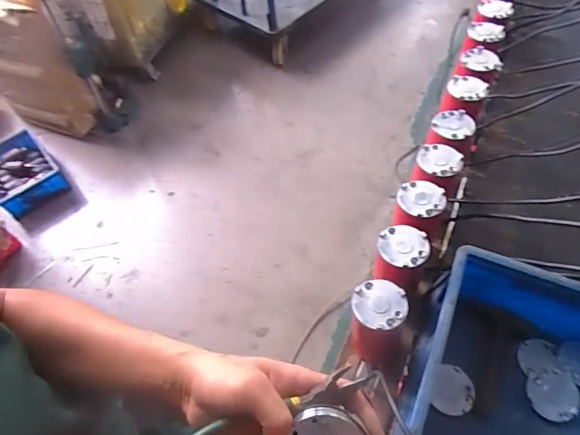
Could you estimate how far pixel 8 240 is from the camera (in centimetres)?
186.4

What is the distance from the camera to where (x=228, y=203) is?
2.003 m

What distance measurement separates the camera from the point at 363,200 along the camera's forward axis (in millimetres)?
1905

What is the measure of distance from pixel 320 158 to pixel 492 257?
1498mm

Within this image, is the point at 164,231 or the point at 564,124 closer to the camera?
the point at 564,124

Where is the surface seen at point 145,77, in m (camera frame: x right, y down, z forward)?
(-0.883, -0.855, 2.469)

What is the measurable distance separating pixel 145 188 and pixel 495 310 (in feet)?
5.851

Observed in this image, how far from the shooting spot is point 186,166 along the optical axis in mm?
2158

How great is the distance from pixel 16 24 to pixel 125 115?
0.709 m

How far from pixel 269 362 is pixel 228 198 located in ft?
5.667

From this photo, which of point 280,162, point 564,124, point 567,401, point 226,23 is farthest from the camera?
point 226,23

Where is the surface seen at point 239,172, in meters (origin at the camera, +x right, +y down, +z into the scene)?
(-0.263, -0.236, 2.108)

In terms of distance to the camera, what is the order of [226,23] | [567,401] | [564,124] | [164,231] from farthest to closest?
[226,23] > [164,231] > [564,124] > [567,401]

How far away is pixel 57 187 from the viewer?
206.3 cm

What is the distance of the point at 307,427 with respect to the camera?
1.019ft

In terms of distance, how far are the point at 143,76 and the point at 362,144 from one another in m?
1.385

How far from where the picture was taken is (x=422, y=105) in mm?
2262

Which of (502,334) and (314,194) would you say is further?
(314,194)

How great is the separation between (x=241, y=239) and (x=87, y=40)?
1.256m

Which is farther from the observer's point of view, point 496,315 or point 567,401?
point 496,315

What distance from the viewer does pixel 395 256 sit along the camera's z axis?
2.019ft

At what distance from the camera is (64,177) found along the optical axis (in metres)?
2.083

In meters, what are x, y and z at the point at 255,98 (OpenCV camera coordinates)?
(-0.214, -0.739, 2.512)
